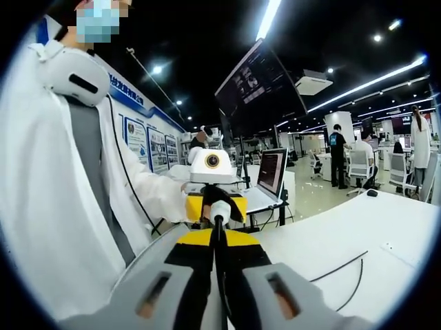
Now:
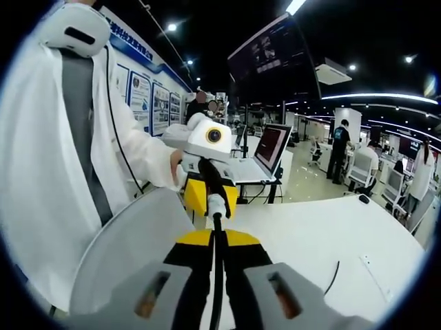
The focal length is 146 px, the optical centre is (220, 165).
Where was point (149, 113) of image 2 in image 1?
[148, 158]
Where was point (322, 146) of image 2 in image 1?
[320, 157]
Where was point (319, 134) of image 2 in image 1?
[315, 146]
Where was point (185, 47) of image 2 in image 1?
[172, 88]
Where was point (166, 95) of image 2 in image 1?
[161, 138]
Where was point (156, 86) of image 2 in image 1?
[151, 131]
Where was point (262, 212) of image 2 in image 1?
[275, 234]
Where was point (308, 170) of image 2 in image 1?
[313, 185]
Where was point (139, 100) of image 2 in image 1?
[136, 145]
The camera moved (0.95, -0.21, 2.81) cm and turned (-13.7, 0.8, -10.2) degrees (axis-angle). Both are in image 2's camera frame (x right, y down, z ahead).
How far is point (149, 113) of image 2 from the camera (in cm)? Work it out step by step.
Same point in image 1: (148, 158)
Lens distortion: too large to triangulate
Depth by eye: about 225.9 cm
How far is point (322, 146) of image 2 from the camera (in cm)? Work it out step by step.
Same point in image 1: (320, 157)
Lens distortion: too large to triangulate
Depth by eye: about 343.9 cm
